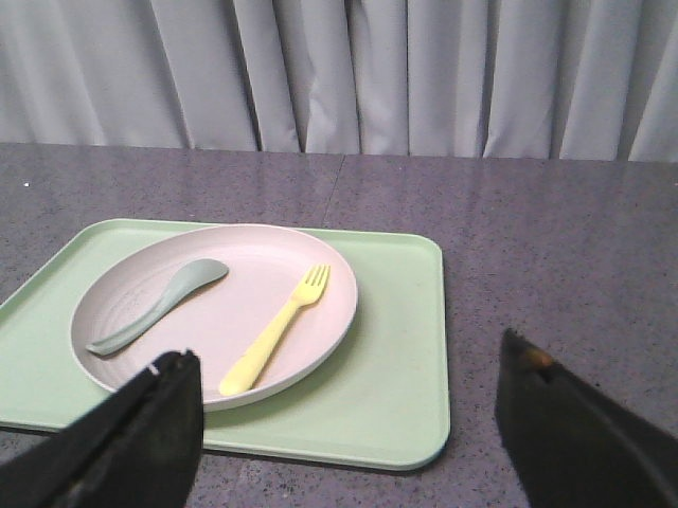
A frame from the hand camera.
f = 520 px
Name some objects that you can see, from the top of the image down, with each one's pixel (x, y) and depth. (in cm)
gray curtain: [594, 79], 65.9 cm
gray spoon: [195, 274], 47.5 cm
pink plate: [220, 321], 44.0 cm
yellow fork: [241, 378], 37.5 cm
green tray: [380, 399], 36.6 cm

